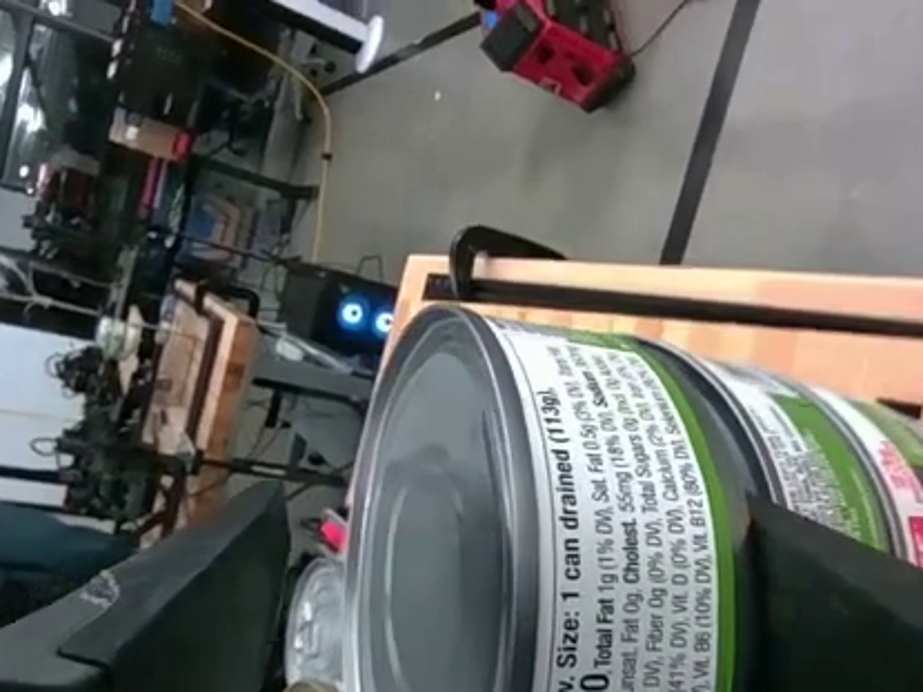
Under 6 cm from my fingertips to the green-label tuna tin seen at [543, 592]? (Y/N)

Y

